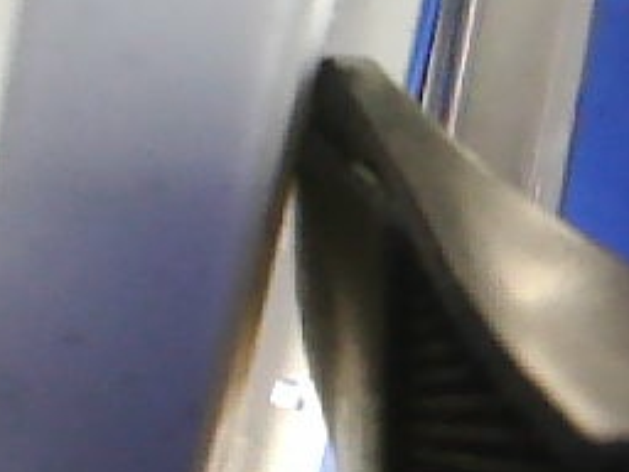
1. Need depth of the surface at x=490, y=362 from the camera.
6.9 cm
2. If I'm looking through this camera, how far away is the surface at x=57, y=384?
8.4 cm
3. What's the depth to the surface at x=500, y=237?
8.6 cm
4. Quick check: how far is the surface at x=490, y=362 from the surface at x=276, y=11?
3.3 cm
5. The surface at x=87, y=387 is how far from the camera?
8.4 cm
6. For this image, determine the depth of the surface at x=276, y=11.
8.8 cm
